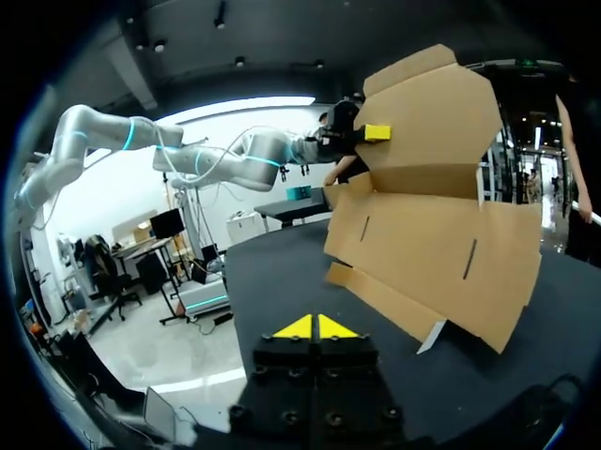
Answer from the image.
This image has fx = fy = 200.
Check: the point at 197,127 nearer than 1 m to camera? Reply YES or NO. NO
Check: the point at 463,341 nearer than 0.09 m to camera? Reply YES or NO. NO
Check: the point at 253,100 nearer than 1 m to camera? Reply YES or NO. NO
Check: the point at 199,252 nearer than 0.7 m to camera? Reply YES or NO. NO
